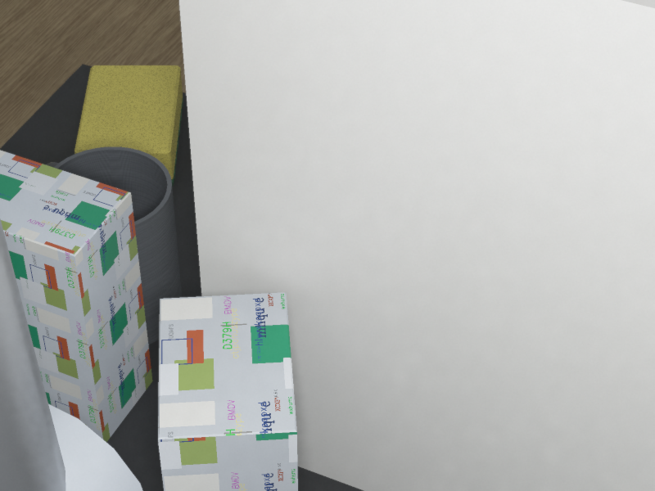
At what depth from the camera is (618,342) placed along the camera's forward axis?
29.40 inches

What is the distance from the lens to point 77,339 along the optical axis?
0.883 meters

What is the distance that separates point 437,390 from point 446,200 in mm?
141

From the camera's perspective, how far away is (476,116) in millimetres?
694

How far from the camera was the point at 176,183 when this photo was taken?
1.137 meters

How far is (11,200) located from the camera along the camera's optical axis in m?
0.867

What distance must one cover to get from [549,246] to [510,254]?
23 millimetres

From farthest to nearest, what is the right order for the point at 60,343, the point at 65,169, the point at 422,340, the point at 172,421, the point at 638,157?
the point at 65,169
the point at 60,343
the point at 422,340
the point at 172,421
the point at 638,157

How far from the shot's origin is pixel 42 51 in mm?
2501

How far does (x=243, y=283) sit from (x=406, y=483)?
6.47 inches

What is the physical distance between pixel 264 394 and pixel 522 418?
0.148 meters

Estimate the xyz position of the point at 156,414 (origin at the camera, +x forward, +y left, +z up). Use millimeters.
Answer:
(966, 112, -110)

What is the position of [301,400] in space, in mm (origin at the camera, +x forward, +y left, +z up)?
(890, 16, -93)

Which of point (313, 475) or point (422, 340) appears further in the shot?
point (313, 475)

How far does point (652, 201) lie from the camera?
2.235 feet

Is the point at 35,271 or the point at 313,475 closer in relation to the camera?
the point at 35,271

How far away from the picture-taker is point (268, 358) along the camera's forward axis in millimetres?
791

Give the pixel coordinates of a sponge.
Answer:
(133, 110)
